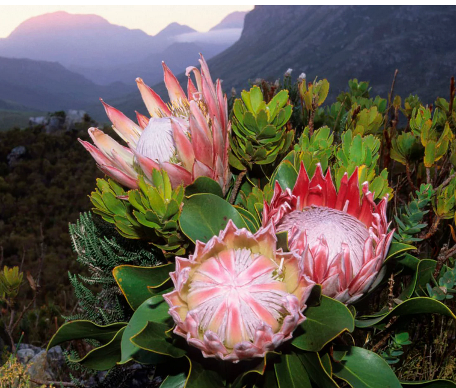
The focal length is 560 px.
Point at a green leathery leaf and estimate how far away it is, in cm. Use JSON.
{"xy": [85, 332], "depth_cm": 54.9}
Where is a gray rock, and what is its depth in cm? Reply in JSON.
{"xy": [55, 360], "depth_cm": 153.4}
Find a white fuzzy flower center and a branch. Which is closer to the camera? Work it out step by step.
White fuzzy flower center: at (236, 295), depth ~ 48.8 cm
Branch: at (385, 128), depth ~ 86.6 cm
Comparison: 48.8 < 86.6
Answer: white fuzzy flower center
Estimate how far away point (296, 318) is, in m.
0.468
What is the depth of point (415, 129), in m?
0.761
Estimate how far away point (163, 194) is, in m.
0.551
